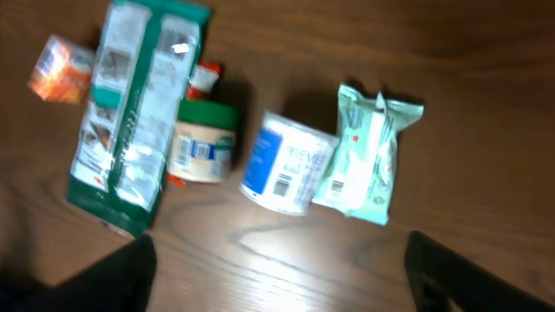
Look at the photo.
The physical width of the blue-and-white tub at <282, 173> comes out to 2.8 inches.
From where the picture was taken, the blue-and-white tub at <282, 173> is about 9.9 inches away.
In the real scene, the blue-and-white tub at <282, 173> and the mint wipes pack at <364, 156> are separated by 3.4 inches, point to point.
